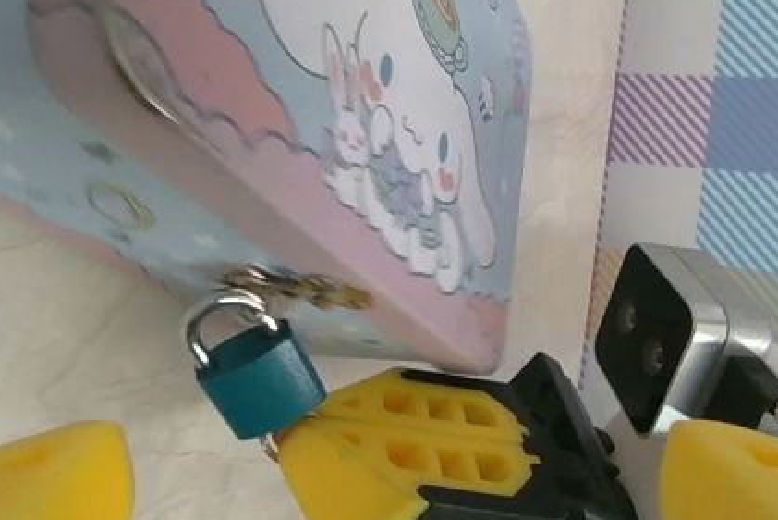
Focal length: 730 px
In image space from the wrist cam, does the gripper go up or down toward the rectangular tin box at (272,54)? Answer in JSON.
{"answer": "up"}
Lateral offset direction of the rectangular tin box at (272,54) relative to the TCP: left or right? Answer in JSON.
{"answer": "left"}
Distance the end effector must still advance to draw even with the rectangular tin box at (272,54), in cm? Roughly is fine. Answer in JSON.
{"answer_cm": 6}
